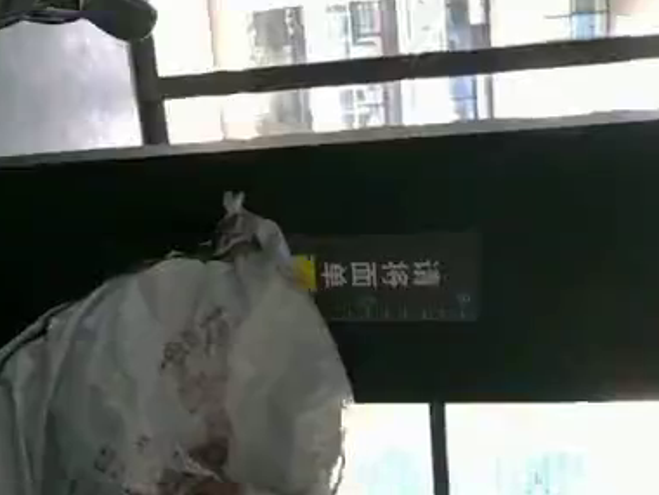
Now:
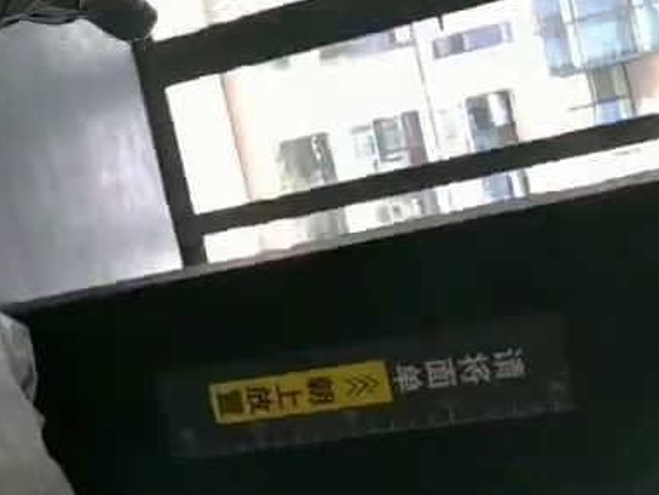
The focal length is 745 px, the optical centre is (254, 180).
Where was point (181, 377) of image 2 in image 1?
[124, 245]
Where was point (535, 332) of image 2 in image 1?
[454, 248]
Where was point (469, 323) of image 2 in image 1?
[397, 232]
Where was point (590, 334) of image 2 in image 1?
[504, 256]
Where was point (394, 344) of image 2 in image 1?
[326, 243]
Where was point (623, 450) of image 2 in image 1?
[513, 359]
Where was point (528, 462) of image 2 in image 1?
[428, 361]
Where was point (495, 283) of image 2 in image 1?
[426, 199]
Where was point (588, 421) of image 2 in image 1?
[488, 331]
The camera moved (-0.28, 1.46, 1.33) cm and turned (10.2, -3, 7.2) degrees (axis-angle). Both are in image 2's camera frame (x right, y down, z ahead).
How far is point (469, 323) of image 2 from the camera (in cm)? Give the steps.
In image 1: (397, 232)
Lens distortion: small
With the camera's turn undone = (397, 232) rotated by (-10.2, 3, -7.2) degrees = (456, 348)
Parallax in y = 348 - 323 = 25 px
Pixels from centre = 348 - 180 = 168 px
Depth = (focal length * move down - pixels from centre * move ahead) / parallax = (745 * 1.46 - 168 * 1.33) / 25 = (1087.7 - 223.44) / 25 = 864.26 / 25 = 34.6 cm
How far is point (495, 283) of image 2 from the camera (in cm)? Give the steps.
In image 1: (426, 199)
Lens distortion: small
With the camera's turn undone = (426, 199) rotated by (-10.2, 3, -7.2) degrees = (481, 309)
Parallax in y = 309 - 283 = 26 px
Pixels from centre = 309 - 180 = 129 px
Depth = (focal length * move down - pixels from centre * move ahead) / parallax = (745 * 1.46 - 129 * 1.33) / 26 = (1087.7 - 171.57) / 26 = 916.13 / 26 = 35.2 cm
